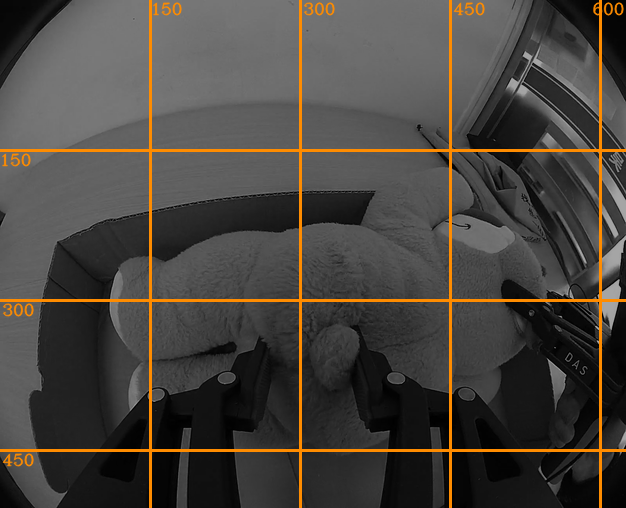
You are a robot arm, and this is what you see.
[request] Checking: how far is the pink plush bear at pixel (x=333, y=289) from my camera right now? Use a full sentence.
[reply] The camera sees the pink plush bear at pixel (x=333, y=289) at a depth of 10.8 centimeters.
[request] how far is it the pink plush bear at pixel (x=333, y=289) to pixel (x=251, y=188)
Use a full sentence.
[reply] Taking depth into account, the pink plush bear at pixel (x=333, y=289) and pixel (x=251, y=188) are 23.1 centimeters apart.
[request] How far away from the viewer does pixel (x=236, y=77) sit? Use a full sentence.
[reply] The photo places pixel (x=236, y=77) at a depth of 36.4 centimeters.
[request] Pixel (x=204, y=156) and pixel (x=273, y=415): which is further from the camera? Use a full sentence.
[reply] Between pixel (x=204, y=156) and pixel (x=273, y=415), the greater distance from the camera belongs to pixel (x=204, y=156).
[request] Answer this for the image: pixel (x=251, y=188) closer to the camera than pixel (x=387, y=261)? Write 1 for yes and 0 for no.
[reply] 0
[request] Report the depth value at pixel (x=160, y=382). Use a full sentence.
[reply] Pixel (x=160, y=382) appears at a camera distance of 11.4 centimeters.
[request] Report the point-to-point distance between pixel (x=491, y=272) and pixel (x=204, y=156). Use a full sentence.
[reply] The actual distance between pixel (x=491, y=272) and pixel (x=204, y=156) is close to 38.2 centimeters.
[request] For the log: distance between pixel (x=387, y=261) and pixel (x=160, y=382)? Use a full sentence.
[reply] Pixel (x=160, y=382) lies at a distance from pixel (x=387, y=261) of about 15.3 centimeters.
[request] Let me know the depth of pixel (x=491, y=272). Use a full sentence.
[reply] In camera coordinates, pixel (x=491, y=272) has a depth of 14.6 centimeters.
